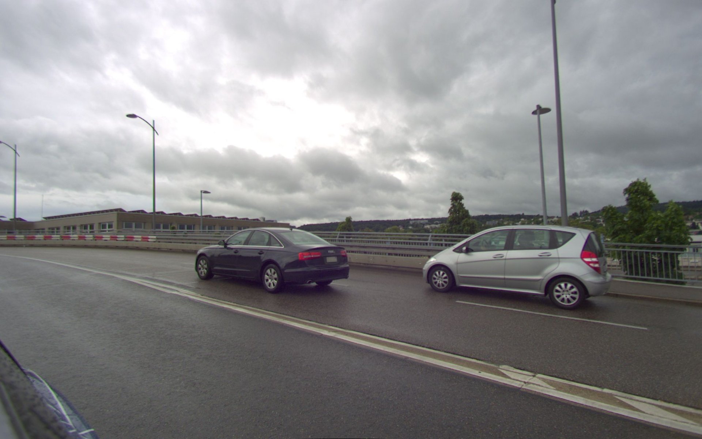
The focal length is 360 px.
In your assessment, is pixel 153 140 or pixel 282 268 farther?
pixel 153 140

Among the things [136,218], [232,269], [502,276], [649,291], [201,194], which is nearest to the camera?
[649,291]

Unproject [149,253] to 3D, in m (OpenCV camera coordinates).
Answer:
(-11.85, 2.09, 22.06)

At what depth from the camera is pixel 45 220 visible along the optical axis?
68130 mm

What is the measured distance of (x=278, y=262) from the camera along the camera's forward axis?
7969 mm

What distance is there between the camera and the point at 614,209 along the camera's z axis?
1125cm

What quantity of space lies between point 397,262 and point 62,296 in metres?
9.04

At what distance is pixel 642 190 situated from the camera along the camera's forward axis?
10757mm

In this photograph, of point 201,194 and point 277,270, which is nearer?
point 277,270

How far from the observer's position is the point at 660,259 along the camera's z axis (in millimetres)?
6116

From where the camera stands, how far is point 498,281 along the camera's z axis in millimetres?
7787

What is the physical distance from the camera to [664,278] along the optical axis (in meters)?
6.01

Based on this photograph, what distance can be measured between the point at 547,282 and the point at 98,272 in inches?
511

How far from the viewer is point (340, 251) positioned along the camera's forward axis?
7126 millimetres

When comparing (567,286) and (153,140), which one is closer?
(567,286)

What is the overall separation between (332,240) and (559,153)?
647cm

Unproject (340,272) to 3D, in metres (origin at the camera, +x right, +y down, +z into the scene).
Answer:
(-0.10, 1.01, 7.02)

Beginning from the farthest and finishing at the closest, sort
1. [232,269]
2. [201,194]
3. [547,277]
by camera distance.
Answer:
1. [201,194]
2. [232,269]
3. [547,277]

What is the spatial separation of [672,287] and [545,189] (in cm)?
751

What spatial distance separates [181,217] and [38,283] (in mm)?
61044

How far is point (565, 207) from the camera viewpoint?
9.55 meters

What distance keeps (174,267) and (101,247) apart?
58.6 feet

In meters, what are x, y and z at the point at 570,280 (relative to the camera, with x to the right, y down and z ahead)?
(4.20, 1.12, 6.81)
